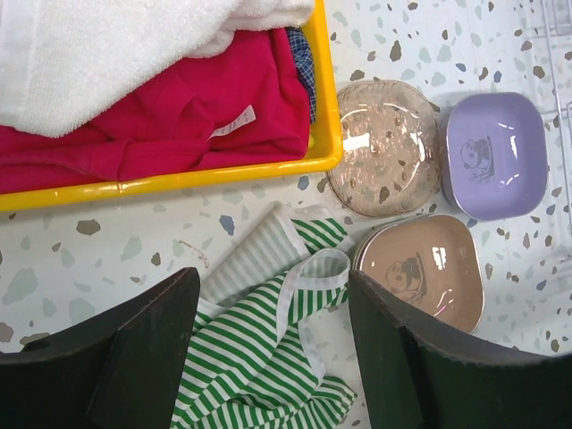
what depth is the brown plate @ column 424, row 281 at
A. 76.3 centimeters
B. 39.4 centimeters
B. 39.4 centimeters
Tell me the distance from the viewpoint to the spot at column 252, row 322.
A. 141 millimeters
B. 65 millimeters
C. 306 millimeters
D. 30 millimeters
C. 306 millimeters
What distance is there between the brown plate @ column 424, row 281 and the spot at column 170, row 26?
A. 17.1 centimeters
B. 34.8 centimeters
B. 34.8 centimeters
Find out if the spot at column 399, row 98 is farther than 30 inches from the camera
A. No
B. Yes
A. No
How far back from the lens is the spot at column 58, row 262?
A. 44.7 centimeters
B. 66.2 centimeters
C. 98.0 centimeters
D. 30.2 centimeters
D. 30.2 centimeters
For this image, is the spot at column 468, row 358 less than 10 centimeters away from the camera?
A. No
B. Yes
B. Yes
